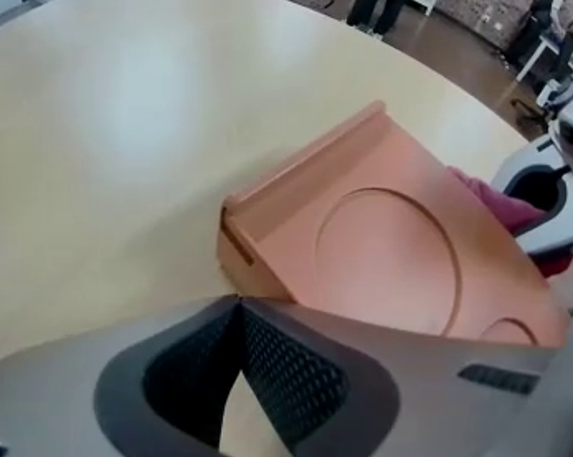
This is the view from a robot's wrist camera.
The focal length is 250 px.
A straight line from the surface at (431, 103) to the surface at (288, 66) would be 217 millimetres long.
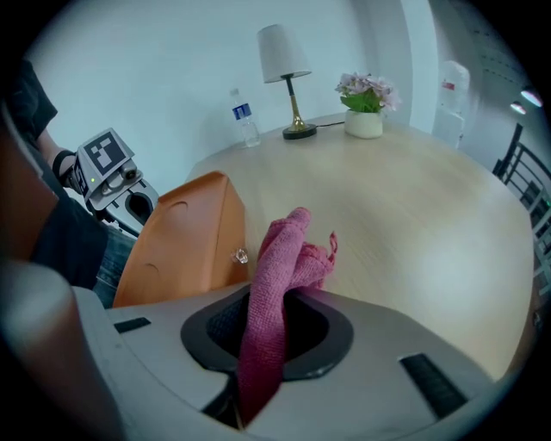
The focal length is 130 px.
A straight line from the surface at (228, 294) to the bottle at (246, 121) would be 529 millimetres long.
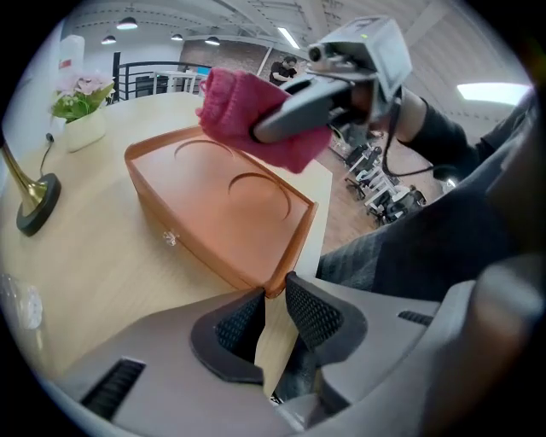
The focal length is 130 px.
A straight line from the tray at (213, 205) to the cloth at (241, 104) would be 94 millimetres long.
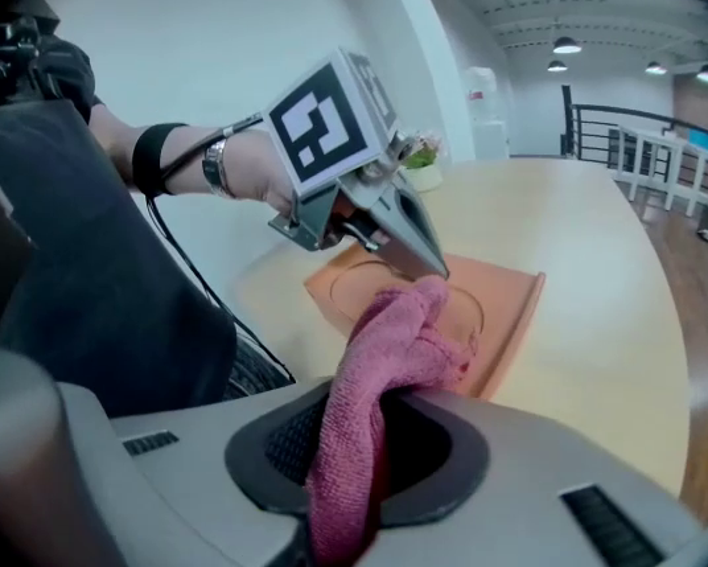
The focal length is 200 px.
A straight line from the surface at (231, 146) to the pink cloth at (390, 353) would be 213 millimetres long.
